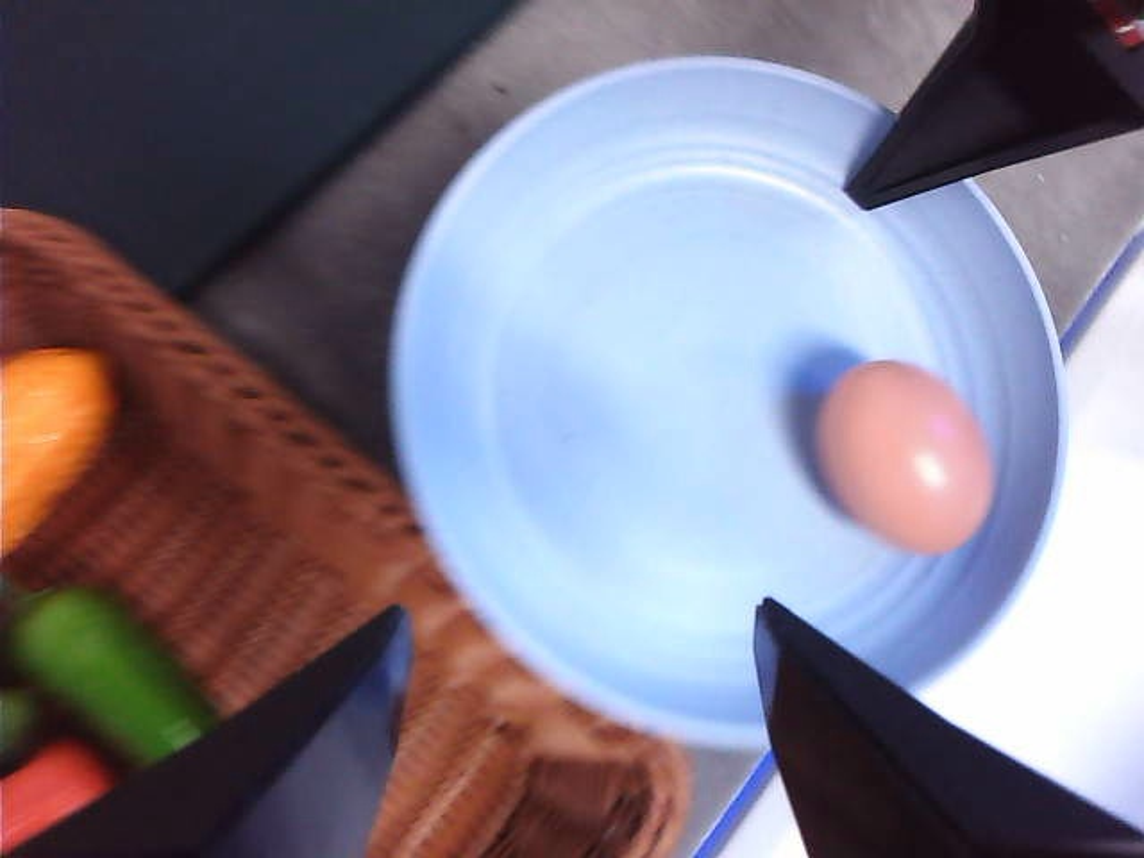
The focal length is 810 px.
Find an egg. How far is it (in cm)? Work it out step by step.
Pixel: (903, 456)
Opposite edges: (832, 384), (977, 530)
Span in pixels = sqrt((977 - 832)^2 + (530 - 384)^2) = 206 px
Real span ≈ 6.0 cm
Depth = focal length * real span / span in pixels = 810 * 6.0 / 206 = 23.6 cm
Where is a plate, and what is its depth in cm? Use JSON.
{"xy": [626, 358], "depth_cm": 26.9}
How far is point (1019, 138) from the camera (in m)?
0.224
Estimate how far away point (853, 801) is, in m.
0.090
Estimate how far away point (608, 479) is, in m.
0.261
